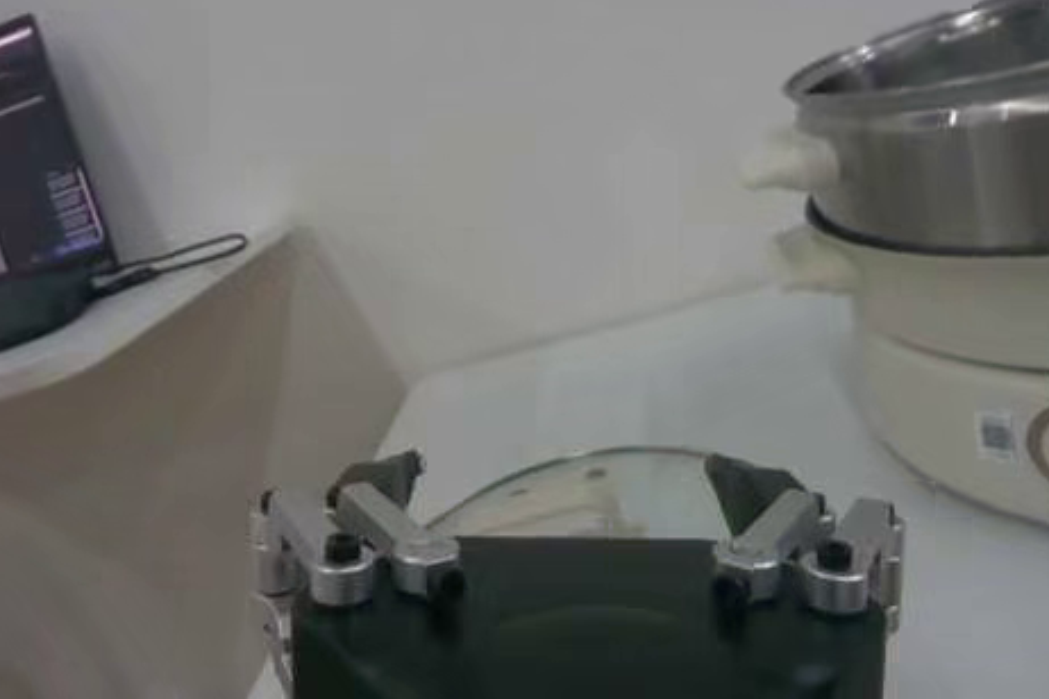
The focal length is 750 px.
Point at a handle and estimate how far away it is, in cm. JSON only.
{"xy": [795, 164], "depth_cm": 37.3}
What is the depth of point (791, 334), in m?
0.608
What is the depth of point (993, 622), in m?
0.320
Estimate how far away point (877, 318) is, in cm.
38.7
